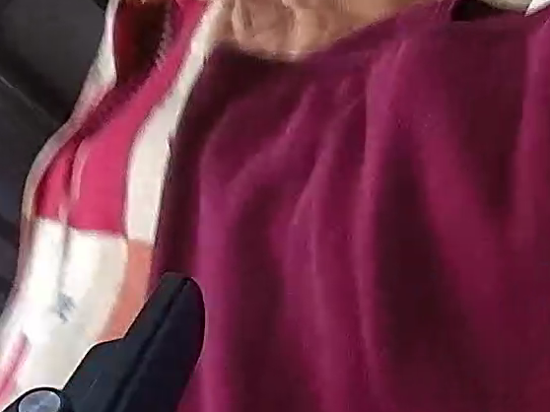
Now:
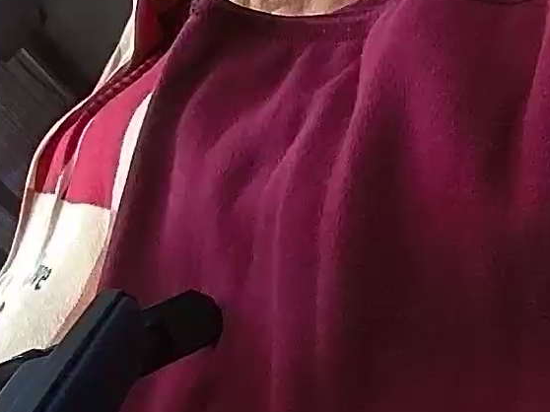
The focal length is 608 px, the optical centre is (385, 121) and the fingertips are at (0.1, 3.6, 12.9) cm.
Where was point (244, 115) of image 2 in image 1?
[260, 152]
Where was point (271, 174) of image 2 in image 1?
[296, 207]
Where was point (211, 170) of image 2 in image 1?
[234, 201]
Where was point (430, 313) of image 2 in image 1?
[459, 339]
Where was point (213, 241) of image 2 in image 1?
[243, 266]
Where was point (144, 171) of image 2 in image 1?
[170, 218]
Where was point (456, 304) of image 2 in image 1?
[480, 330]
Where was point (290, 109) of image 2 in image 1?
[303, 145]
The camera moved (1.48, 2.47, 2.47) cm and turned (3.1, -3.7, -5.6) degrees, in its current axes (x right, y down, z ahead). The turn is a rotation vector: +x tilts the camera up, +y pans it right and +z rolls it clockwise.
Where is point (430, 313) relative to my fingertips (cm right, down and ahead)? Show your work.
Same point in image 1: (459, 339)
Lens distortion: too large to triangulate
Estimated depth: about 13.0 cm
Right of the camera: about 1.0 cm
Down from the camera: about 4.3 cm
Offset = (right, down, depth) - fingertips = (1.0, 4.3, 13.0) - (0.1, 3.6, 12.9) = (0.9, 0.7, 0.1) cm
Between the fingers? yes
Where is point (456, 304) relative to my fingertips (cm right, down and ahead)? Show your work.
Same point in image 1: (480, 330)
Lens distortion: too large to triangulate
Estimated depth: about 12.8 cm
Right of the camera: about 1.6 cm
Down from the camera: about 4.0 cm
Offset = (right, down, depth) - fingertips = (1.6, 4.0, 12.8) - (0.1, 3.6, 12.9) = (1.5, 0.4, -0.1) cm
Between the fingers? yes
